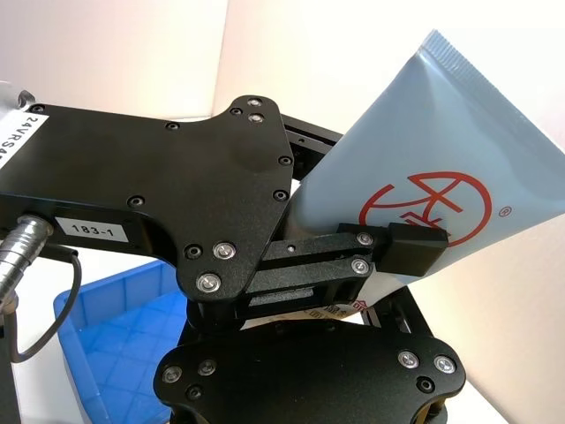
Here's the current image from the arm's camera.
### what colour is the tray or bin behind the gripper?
bright blue

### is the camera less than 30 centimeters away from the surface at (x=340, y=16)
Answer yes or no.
No

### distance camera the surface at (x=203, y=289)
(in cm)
10.2

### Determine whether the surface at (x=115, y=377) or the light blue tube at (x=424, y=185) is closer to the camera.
light blue tube at (x=424, y=185)

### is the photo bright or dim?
bright and well lit

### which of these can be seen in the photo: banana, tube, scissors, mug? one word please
tube

